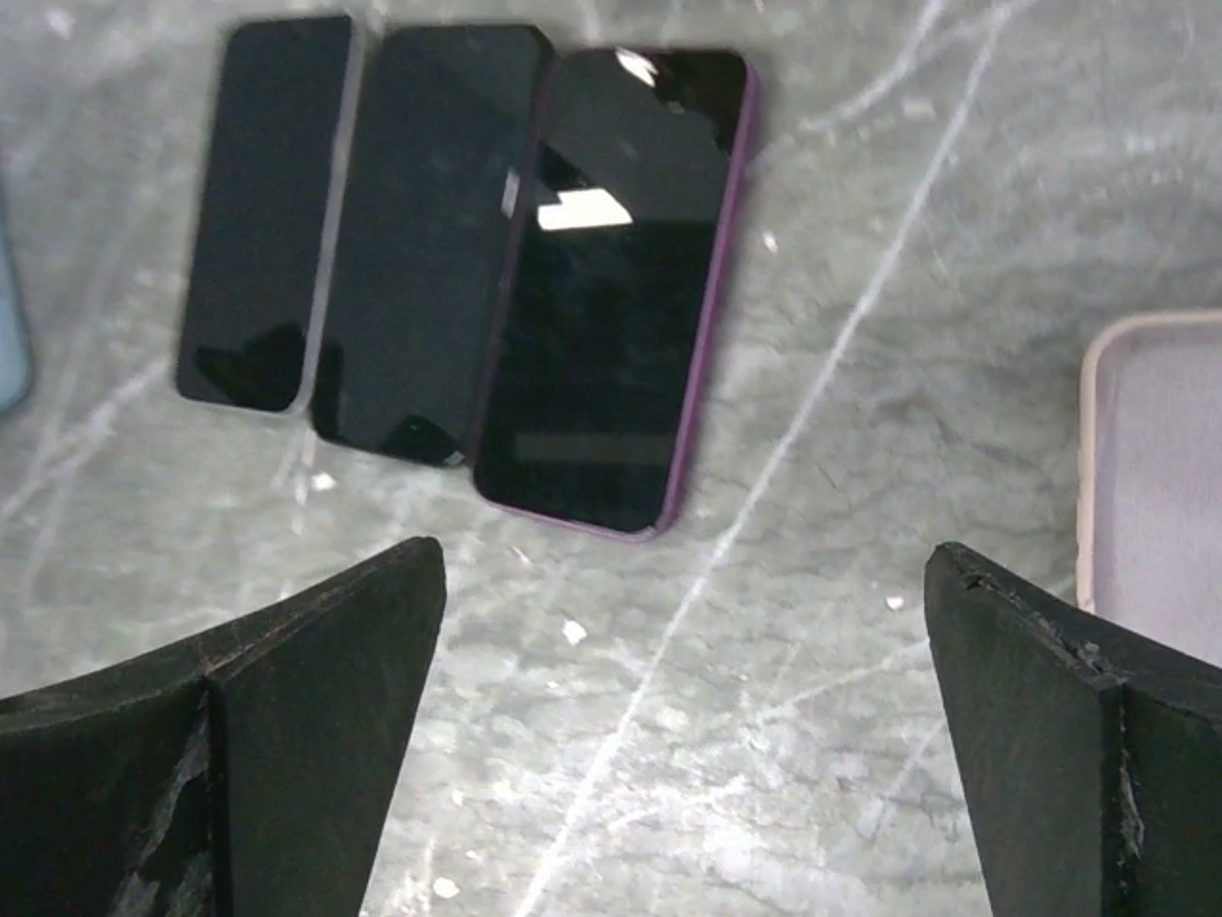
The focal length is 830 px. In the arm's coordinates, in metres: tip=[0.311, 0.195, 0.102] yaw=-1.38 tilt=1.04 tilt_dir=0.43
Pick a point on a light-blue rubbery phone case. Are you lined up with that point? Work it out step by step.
Light-blue rubbery phone case: pixel (6, 381)
Going straight down, the gripper lands at: (814, 559)
Error right in the image: about -0.337 m
Error up in the image: about 0.073 m
Image right, in the arm's axes = (cos(yaw), sin(yaw)) = (cos(-1.38), sin(-1.38)) = (0.190, -0.982)
Image up, in the arm's axes = (-sin(yaw), cos(yaw)) = (0.982, 0.190)
Move = error right * image right + error up * image up = -0.337 * (0.190, -0.982) + 0.073 * (0.982, 0.190) = (0.008, 0.345) m
New position = tip + move = (0.311, 0.195) + (0.008, 0.345) = (0.319, 0.540) m
Length of the move = sqrt(0.008^2 + 0.345^2) = 0.345 m
Lined up (within 0.02 m)? 0.345 >= 0.02, so no
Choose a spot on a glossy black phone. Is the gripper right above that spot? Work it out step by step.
Glossy black phone: pixel (449, 77)
Going straight down, the gripper lands at: (814, 559)
Error right in the image: about -0.116 m
Error up in the image: about 0.159 m
Image right, in the arm's axes = (cos(yaw), sin(yaw)) = (cos(-1.38), sin(-1.38)) = (0.190, -0.982)
Image up, in the arm's axes = (-sin(yaw), cos(yaw)) = (0.982, 0.190)
Move = error right * image right + error up * image up = -0.116 * (0.190, -0.982) + 0.159 * (0.982, 0.190) = (0.134, 0.144) m
New position = tip + move = (0.311, 0.195) + (0.134, 0.144) = (0.445, 0.339) m
Length of the move = sqrt(0.134^2 + 0.144^2) = 0.197 m
Lined up (within 0.02 m)? 0.197 >= 0.02, so no
